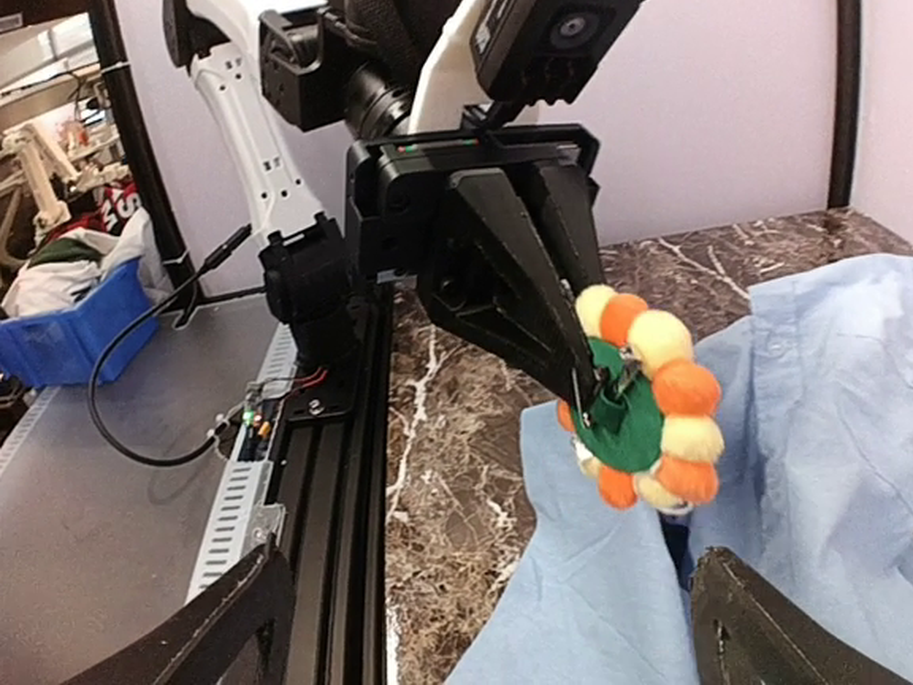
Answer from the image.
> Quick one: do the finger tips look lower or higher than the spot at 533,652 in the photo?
higher
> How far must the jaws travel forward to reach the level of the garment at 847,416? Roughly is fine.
111 mm
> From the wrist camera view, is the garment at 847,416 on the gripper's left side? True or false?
false
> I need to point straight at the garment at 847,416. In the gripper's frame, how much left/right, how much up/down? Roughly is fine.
166 mm right, then 53 mm down
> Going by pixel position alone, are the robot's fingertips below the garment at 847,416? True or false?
true
